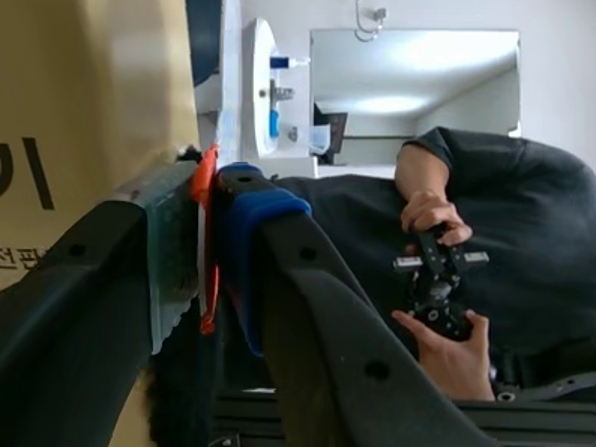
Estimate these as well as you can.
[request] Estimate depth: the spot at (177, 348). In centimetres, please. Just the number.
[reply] 17.6
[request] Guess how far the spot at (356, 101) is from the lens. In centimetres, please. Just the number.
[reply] 323.9
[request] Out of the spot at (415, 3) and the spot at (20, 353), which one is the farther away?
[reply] spot at (415, 3)
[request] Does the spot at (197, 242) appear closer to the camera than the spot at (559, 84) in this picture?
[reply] Yes.
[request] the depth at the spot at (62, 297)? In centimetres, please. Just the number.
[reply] 7.4
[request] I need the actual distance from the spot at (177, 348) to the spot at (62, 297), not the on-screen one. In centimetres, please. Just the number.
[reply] 10.5
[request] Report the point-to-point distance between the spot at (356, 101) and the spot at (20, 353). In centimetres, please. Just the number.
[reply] 326.8
